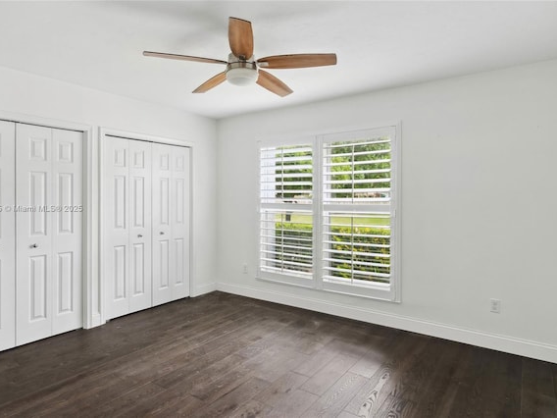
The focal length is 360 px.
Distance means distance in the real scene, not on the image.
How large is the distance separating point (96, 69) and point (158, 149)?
1.41m

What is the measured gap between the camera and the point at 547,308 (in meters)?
3.19

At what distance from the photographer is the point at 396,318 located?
12.8 ft

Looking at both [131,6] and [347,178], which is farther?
[347,178]

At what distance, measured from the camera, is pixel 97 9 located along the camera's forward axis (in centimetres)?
230

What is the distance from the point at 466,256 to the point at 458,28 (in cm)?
205

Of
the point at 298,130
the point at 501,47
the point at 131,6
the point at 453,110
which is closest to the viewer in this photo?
the point at 131,6

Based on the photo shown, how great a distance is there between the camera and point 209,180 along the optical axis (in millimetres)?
5295

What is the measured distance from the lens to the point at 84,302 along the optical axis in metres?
3.84

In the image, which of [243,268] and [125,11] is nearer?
[125,11]

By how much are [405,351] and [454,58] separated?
8.55ft

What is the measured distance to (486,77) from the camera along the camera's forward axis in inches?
134

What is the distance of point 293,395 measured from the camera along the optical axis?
2.58 m

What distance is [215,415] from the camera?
7.67 ft

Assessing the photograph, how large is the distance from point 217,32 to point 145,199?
2452 millimetres

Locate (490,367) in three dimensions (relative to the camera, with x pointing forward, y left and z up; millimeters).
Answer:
(3046, -1757, -1312)

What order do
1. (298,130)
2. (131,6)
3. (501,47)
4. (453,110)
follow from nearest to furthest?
(131,6), (501,47), (453,110), (298,130)

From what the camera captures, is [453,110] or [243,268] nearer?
[453,110]

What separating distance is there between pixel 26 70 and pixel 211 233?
2945mm

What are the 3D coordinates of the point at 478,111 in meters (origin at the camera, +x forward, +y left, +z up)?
(3.47, -1.88, 0.92)

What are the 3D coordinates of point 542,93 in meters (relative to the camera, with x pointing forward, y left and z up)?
(3.20, -2.29, 1.00)

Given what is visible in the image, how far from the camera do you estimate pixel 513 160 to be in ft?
10.9

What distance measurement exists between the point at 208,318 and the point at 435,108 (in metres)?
3.34
